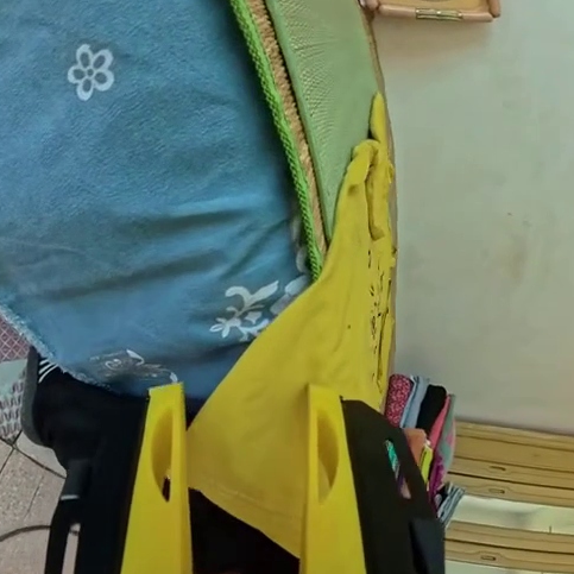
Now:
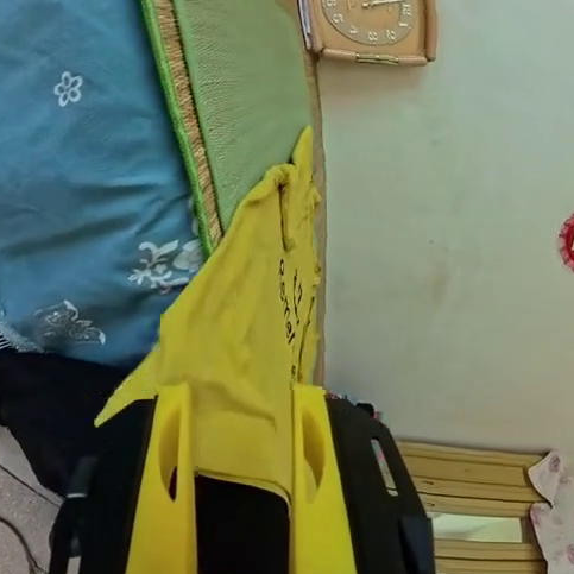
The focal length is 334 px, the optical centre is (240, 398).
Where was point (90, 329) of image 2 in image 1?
[160, 370]
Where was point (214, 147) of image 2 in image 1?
[317, 140]
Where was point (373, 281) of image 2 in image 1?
[448, 256]
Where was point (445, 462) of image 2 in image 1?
[515, 447]
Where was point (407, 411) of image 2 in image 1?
[480, 393]
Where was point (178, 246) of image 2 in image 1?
[279, 289]
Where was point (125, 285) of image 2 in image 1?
[205, 337]
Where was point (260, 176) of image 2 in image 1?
[349, 158]
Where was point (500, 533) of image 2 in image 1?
[565, 524]
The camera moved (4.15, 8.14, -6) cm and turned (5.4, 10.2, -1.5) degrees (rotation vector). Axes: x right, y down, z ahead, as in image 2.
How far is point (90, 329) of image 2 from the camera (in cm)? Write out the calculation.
Match in image 1: (160, 370)
Lens distortion: too large to triangulate
Depth by eye ~ 37.0 cm
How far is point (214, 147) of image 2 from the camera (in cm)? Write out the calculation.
Match in image 1: (317, 140)
Lens distortion: too large to triangulate
Depth by eye ~ 23.7 cm
